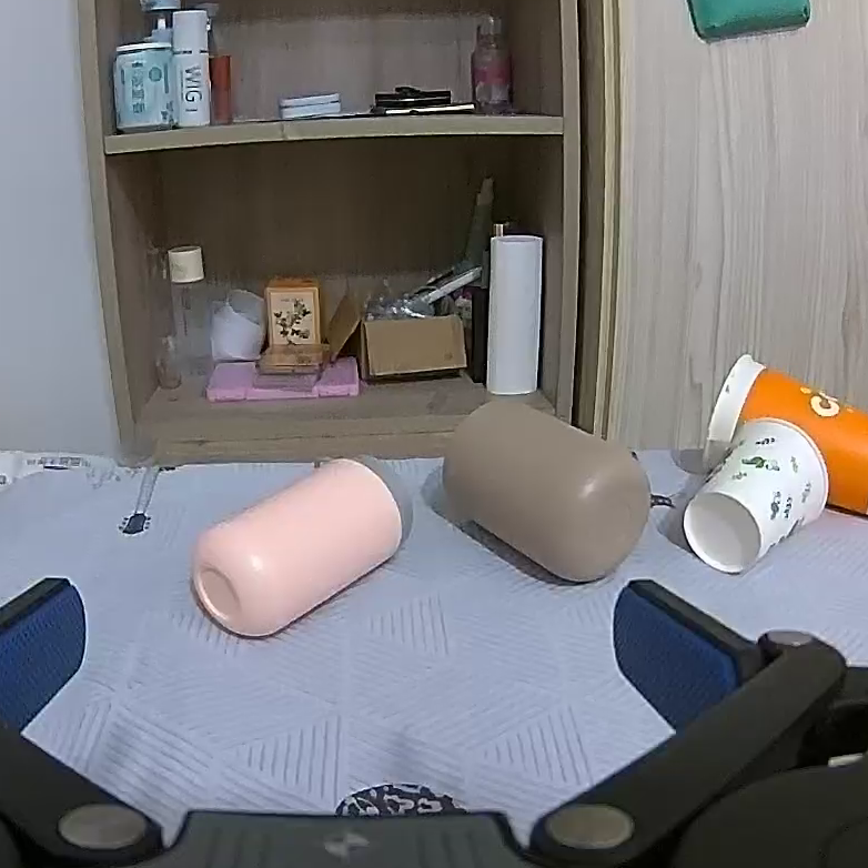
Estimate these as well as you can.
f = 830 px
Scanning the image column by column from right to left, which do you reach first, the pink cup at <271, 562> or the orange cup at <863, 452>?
the orange cup

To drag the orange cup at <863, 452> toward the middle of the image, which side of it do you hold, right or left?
left

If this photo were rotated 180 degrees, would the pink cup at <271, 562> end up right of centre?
yes

